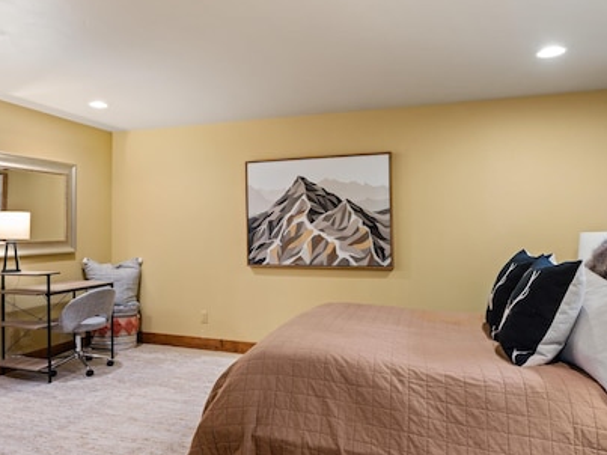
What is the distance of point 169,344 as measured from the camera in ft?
15.9

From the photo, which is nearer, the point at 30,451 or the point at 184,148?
the point at 30,451

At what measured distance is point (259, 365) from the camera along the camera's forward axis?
196cm

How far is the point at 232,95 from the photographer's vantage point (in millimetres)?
3837

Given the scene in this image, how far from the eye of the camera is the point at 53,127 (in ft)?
14.5

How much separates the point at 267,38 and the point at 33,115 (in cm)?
275

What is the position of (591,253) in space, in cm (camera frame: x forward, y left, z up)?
(302, -182, -17)

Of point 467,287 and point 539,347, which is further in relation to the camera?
point 467,287

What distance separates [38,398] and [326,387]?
257 cm

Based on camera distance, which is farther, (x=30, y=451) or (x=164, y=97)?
(x=164, y=97)

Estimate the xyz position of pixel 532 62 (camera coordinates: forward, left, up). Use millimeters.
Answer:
(3211, -1527, 1103)

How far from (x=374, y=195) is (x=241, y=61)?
178 centimetres

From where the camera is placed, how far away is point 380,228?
4.23 m

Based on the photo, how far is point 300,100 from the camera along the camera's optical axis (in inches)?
158

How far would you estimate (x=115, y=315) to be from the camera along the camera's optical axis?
455 centimetres

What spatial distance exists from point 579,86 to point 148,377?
4.19m

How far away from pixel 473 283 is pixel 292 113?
2275 millimetres

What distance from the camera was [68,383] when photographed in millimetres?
3571

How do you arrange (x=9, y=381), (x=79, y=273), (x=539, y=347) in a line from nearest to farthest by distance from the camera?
(x=539, y=347) < (x=9, y=381) < (x=79, y=273)

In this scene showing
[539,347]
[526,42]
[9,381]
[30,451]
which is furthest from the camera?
[9,381]

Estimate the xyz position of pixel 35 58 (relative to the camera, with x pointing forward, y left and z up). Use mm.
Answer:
(2941, 1772, 1115)

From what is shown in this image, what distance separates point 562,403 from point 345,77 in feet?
8.44

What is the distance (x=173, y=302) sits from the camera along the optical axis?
192 inches
